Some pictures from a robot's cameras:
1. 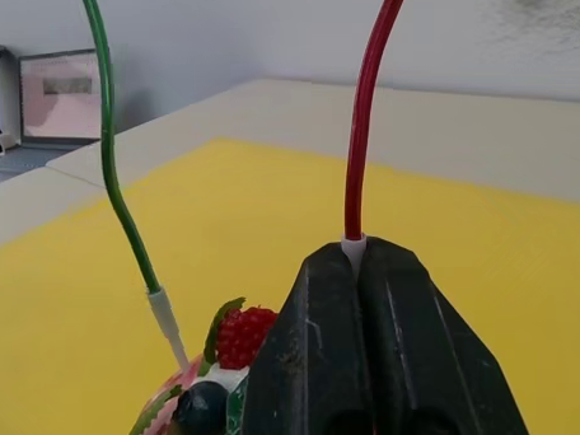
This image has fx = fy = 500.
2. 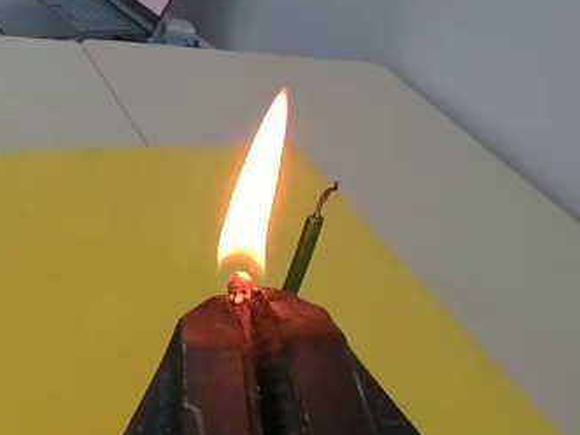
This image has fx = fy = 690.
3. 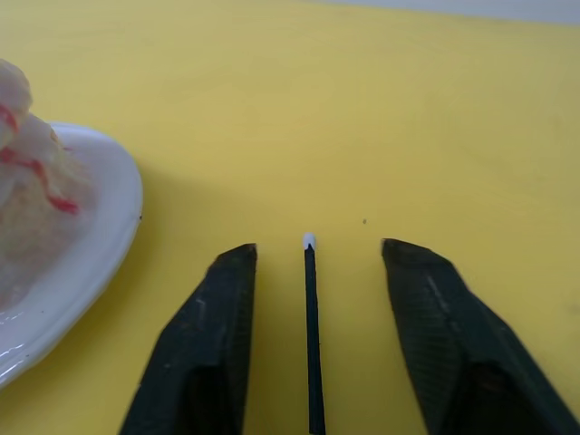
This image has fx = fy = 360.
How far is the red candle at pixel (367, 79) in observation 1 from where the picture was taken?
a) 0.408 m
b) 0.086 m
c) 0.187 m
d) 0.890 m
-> b
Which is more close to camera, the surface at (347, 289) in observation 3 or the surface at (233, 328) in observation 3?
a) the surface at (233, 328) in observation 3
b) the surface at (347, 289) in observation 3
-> a
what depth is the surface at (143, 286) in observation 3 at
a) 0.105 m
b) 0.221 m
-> a
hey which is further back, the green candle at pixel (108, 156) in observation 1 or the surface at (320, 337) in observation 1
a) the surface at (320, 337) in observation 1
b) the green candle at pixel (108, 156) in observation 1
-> b
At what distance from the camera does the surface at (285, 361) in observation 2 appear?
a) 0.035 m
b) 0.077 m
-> b
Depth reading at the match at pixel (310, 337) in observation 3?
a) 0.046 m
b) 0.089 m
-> b
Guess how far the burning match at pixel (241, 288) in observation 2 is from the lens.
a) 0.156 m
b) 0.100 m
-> b
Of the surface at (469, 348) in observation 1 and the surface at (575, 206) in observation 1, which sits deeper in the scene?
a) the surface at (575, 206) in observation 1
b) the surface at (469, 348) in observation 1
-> a
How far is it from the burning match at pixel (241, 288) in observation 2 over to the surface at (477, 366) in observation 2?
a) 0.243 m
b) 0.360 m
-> b
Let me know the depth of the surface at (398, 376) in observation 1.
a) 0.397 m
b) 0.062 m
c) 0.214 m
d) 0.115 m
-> b
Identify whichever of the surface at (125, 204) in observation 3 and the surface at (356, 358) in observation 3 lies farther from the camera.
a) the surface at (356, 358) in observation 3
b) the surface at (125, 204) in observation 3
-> b
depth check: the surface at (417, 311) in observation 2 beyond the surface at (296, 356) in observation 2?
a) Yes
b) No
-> a
